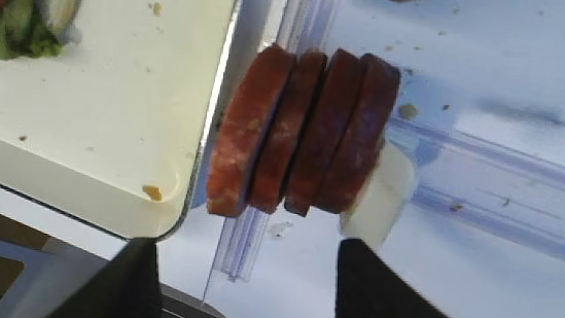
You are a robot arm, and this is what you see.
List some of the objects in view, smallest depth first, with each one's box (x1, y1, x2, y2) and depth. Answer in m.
1. salami slice: [207, 45, 295, 217]; 0.156 m
2. salami slice: [285, 49, 363, 216]; 0.165 m
3. salami slice: [249, 52, 327, 214]; 0.166 m
4. salami slice: [314, 55, 400, 213]; 0.167 m

